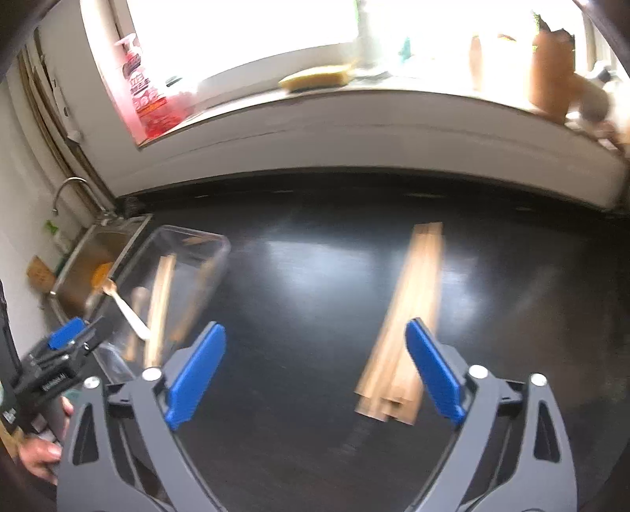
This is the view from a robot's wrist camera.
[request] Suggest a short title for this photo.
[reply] Wooden sticks on a dark countertop
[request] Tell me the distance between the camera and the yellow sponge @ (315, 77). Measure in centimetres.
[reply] 28.4 cm.
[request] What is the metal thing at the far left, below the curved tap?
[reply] It is a metal sink.
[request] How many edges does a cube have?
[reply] 12 edges
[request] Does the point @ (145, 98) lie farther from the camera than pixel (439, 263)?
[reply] Yes.
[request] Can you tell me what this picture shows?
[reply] A gripper with blue pads is held over a dark counter with light wooden strips on it, next to a clear tub, a small metal sink and a bright window.
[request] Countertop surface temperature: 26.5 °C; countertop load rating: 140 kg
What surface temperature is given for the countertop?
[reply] The countertop's surface temperature is given as 26.5 °C.
